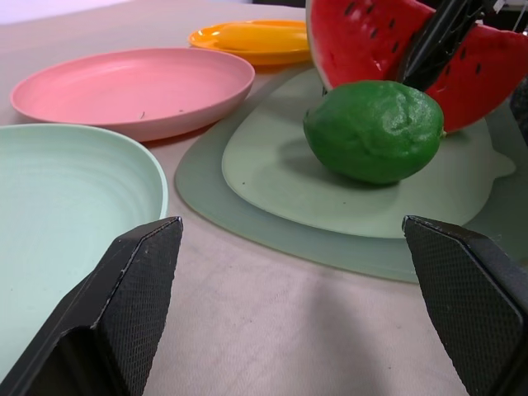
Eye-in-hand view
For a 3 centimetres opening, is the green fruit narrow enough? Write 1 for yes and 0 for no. 0
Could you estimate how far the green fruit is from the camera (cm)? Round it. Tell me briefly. From the viewpoint of this photo, the green fruit is 15 centimetres away.
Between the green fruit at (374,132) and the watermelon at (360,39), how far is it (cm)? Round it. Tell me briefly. Straight-line distance, the watermelon at (360,39) to the green fruit at (374,132): 9 centimetres.
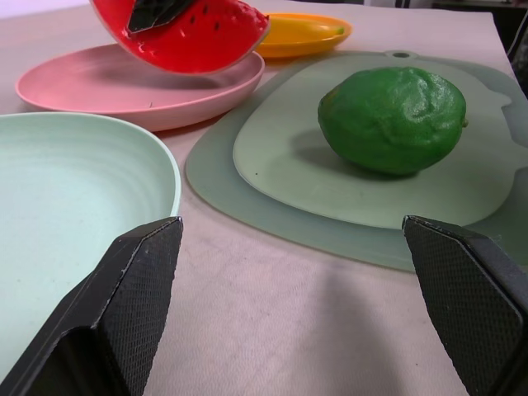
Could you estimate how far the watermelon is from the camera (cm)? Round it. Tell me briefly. From the viewpoint of this photo, the watermelon is 27 centimetres away.
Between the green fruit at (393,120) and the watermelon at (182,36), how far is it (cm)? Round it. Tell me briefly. Straight-line distance, the watermelon at (182,36) to the green fruit at (393,120): 20 centimetres.
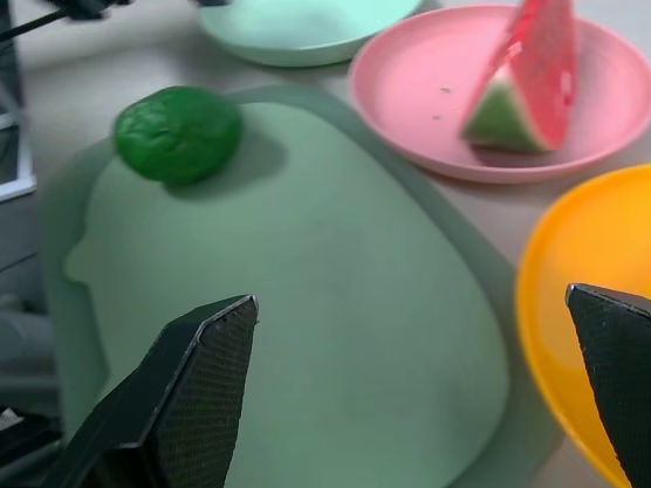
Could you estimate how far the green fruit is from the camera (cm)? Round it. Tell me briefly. From the viewpoint of this photo, the green fruit is 25 centimetres away.
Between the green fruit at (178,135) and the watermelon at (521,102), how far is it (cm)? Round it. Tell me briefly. Straight-line distance, the watermelon at (521,102) to the green fruit at (178,135): 18 centimetres.
